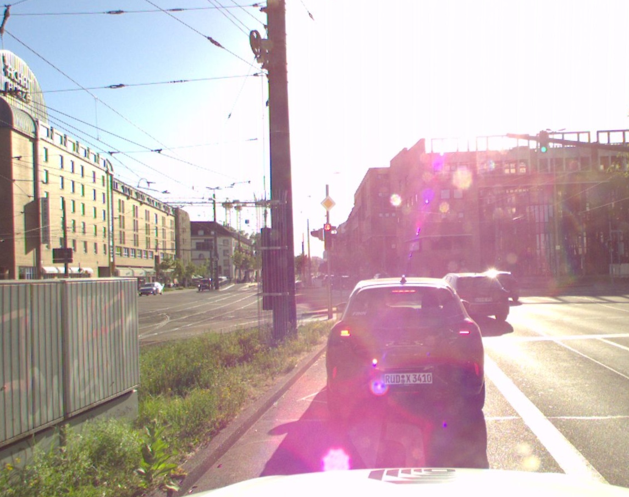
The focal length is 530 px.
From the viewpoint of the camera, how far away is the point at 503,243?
69.6m

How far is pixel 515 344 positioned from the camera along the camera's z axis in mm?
9939

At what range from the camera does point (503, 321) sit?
48.0 feet

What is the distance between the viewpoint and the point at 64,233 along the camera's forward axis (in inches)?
2746

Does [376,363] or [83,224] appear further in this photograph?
[83,224]

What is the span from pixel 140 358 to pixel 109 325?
2.11 ft

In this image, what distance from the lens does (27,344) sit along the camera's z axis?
415 cm

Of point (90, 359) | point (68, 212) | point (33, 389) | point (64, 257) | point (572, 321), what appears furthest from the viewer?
point (68, 212)

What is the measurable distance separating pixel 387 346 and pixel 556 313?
1352cm

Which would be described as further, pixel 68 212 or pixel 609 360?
pixel 68 212

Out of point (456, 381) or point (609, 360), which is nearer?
point (456, 381)

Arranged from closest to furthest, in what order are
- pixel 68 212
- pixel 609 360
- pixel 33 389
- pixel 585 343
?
1. pixel 33 389
2. pixel 609 360
3. pixel 585 343
4. pixel 68 212

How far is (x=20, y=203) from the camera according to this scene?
68.6 meters

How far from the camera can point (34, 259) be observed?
71.3 m

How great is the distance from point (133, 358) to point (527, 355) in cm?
633

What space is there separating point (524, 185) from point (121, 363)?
72.9m

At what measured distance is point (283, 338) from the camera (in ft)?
35.7

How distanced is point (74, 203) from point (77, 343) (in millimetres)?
84427

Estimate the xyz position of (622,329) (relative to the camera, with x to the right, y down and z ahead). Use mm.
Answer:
(7517, 1941, 11829)

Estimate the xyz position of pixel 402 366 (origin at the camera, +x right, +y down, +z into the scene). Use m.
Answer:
(0.91, 1.17, 5.21)

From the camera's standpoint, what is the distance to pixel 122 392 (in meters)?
5.34

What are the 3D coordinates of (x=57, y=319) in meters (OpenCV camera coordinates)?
(-1.90, 0.54, 4.46)

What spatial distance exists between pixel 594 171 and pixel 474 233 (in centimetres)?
1896
